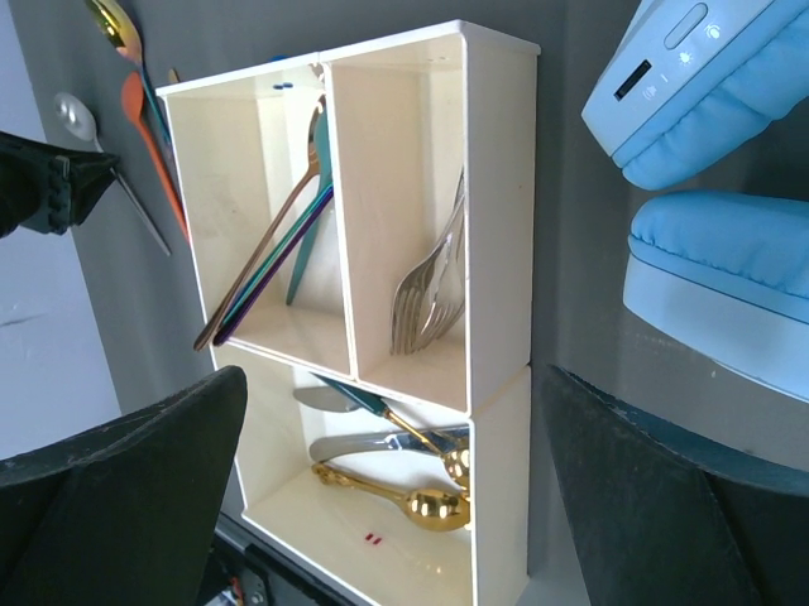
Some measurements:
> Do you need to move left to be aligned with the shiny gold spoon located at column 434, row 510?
nope
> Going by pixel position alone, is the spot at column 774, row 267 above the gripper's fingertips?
yep
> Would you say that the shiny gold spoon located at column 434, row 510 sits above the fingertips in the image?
nope
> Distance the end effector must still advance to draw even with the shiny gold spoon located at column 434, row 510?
34 mm
